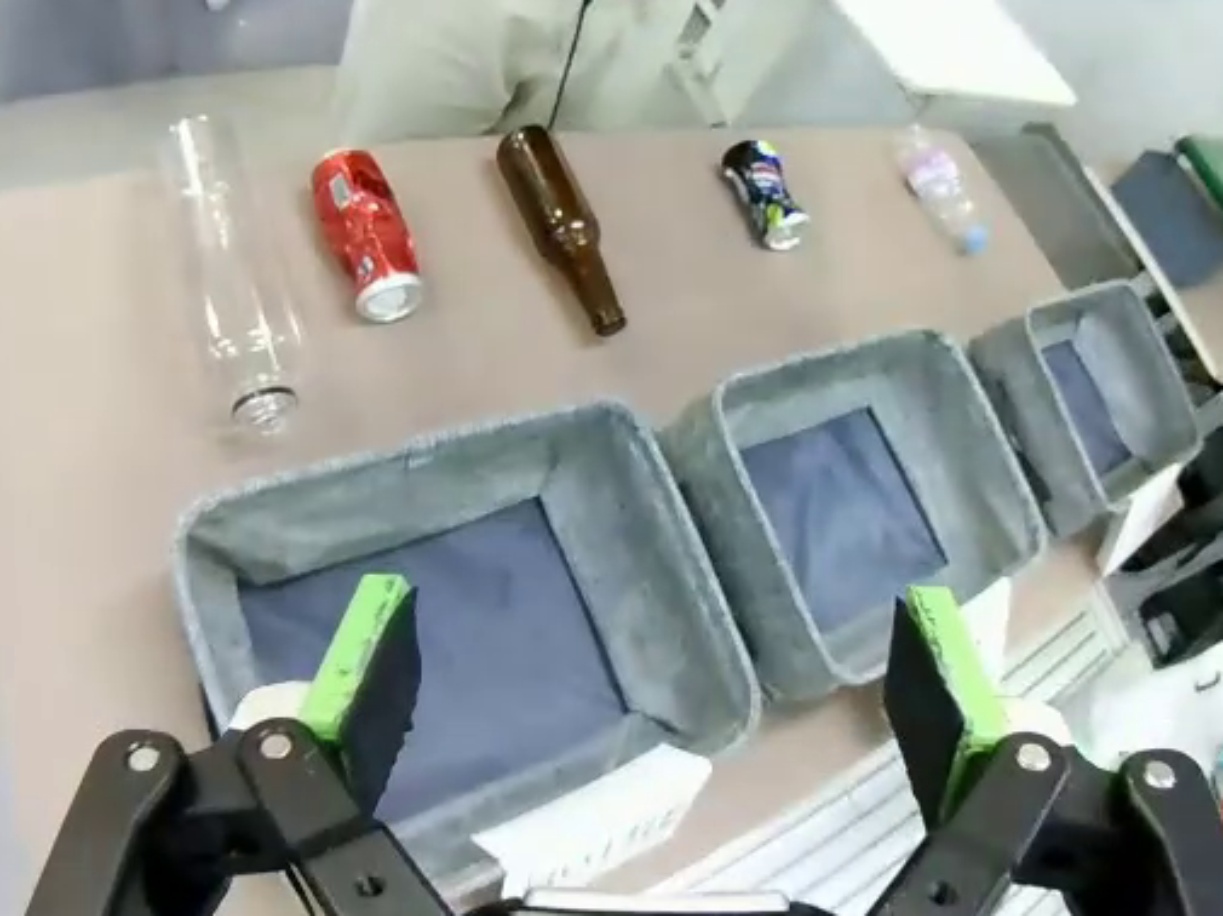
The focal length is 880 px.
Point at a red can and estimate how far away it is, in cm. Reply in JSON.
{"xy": [366, 229], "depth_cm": 60.9}
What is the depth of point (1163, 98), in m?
3.064
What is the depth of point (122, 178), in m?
0.601
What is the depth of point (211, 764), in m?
0.104
